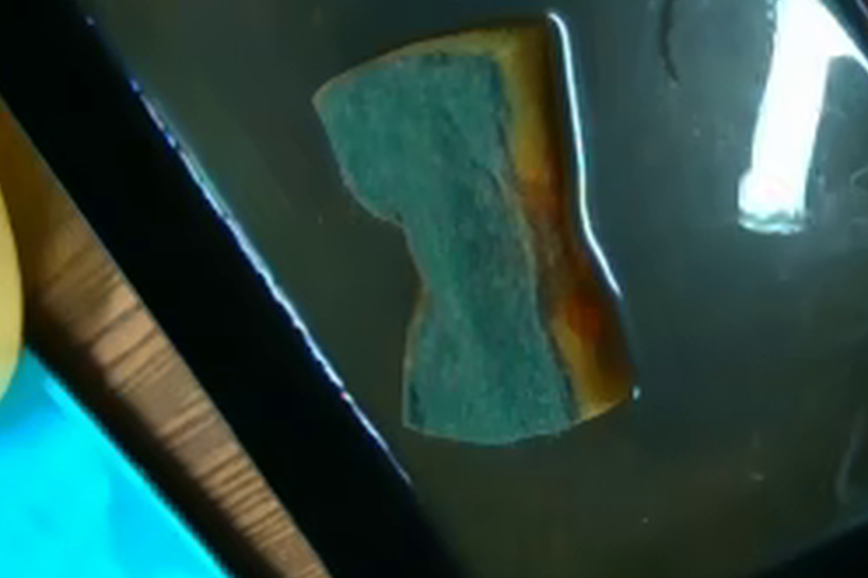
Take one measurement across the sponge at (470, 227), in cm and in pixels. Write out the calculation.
True size ≈ 9.4 cm
Edge pixels: (427, 44), (521, 440)
Size in the image = √((521 - 427)² + (440 - 44)²) = 407 px
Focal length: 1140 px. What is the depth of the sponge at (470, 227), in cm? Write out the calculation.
Depth = focal length × true size / size in the image = 1140 × 9.4 / 407 = 26.3 cm
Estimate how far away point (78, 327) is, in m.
0.356
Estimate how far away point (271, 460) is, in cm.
29.8
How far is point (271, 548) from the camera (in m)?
0.354
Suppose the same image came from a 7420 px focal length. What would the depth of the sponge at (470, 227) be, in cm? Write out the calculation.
Depth = focal length × true size / size in the image = 7420 × 9.4 / 407 = 171.4 cm
